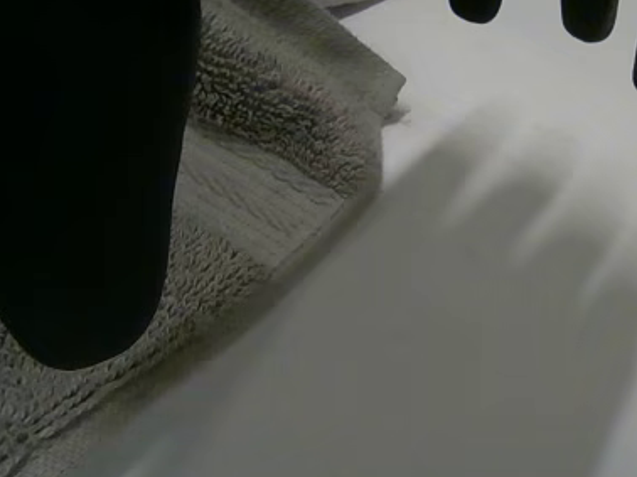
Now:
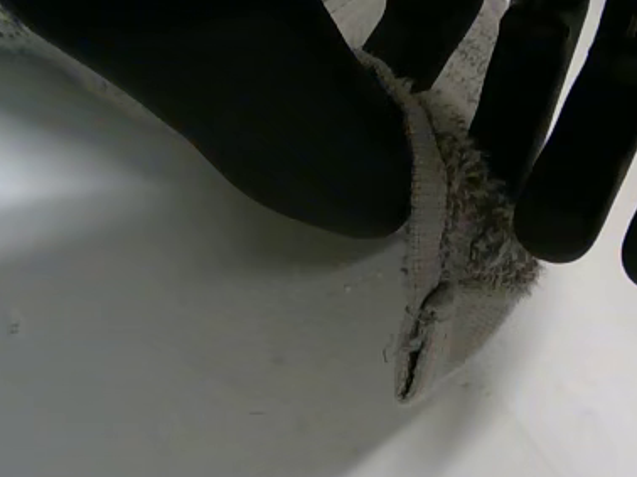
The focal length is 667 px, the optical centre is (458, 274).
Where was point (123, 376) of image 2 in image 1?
[195, 177]
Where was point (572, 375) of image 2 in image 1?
[547, 115]
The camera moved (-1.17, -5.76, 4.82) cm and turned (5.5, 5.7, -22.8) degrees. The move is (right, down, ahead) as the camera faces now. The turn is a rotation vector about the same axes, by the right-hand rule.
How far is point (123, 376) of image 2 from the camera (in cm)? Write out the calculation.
In image 1: (195, 177)
Lens distortion: small
Corrected for the turn = (195, 177) rotated by (-5.5, -5.7, 22.8) degrees = (170, 128)
Disparity in y = 128 - 376 = -248 px
Pixels from centre = 128 - 274 = -146 px
Depth = (focal length * move down - pixels from centre * move ahead) / disparity = (667 * (-5.76) - (-146) * 4.82) / (-248) = (-3841.92 - (-703.72)) / (-248) = -3138.2 / (-248) = 12.7 cm
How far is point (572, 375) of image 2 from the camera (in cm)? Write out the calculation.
In image 1: (547, 115)
Lens distortion: small
Corrected for the turn = (547, 115) rotated by (-5.5, -5.7, 22.8) degrees = (522, 214)
Disparity in y = 214 - 375 = -161 px
Pixels from centre = 214 - 274 = -60 px
Depth = (focal length * move down - pixels from centre * move ahead) / disparity = (667 * (-5.76) - (-60) * 4.82) / (-161) = (-3841.92 - (-289.2)) / (-161) = -3552.72 / (-161) = 22.1 cm
